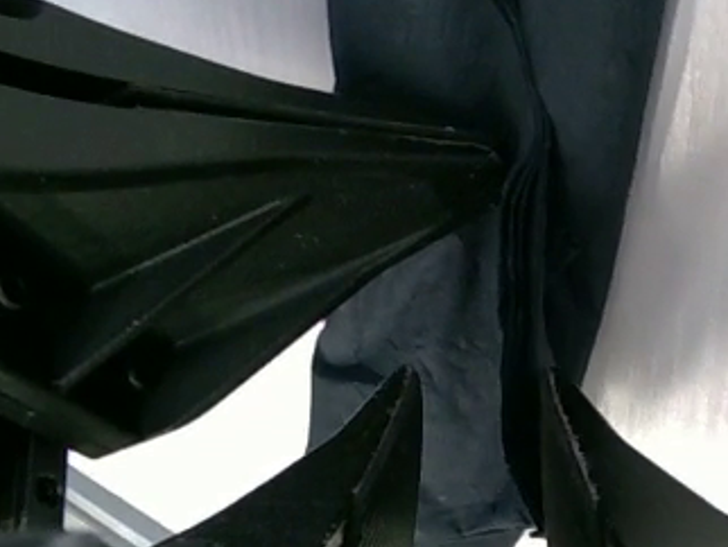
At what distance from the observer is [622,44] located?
135 mm

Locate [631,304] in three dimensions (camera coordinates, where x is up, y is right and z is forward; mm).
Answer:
(-6, 50, 161)

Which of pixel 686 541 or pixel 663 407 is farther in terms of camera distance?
pixel 663 407

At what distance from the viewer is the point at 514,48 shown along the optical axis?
0.146 m

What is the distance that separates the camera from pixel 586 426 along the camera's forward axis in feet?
0.367

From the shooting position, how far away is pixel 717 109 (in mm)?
132

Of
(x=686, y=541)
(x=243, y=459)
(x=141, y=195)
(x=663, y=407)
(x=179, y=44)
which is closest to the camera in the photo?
(x=686, y=541)

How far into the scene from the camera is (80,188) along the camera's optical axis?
0.415 feet

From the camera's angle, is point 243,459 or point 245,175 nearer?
point 245,175

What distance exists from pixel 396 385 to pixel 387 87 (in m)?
0.062

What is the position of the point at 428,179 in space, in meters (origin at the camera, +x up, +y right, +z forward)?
(0.016, 0.011, 0.149)

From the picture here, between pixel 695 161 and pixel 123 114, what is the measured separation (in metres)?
0.088

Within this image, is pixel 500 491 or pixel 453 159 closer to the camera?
pixel 453 159

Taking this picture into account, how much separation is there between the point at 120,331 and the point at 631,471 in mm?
86

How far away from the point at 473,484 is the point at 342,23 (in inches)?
3.93

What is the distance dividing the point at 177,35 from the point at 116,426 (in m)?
0.097

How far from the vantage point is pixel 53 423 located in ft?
0.500

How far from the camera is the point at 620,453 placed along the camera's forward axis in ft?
0.330

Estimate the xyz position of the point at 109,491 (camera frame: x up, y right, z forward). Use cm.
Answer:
(-9.0, -10.4, 38.4)

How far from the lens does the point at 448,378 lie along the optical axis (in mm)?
182

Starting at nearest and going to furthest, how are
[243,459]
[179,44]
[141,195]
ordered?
1. [141,195]
2. [179,44]
3. [243,459]

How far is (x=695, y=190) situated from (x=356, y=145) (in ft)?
0.185

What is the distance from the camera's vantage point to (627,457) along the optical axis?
100 mm
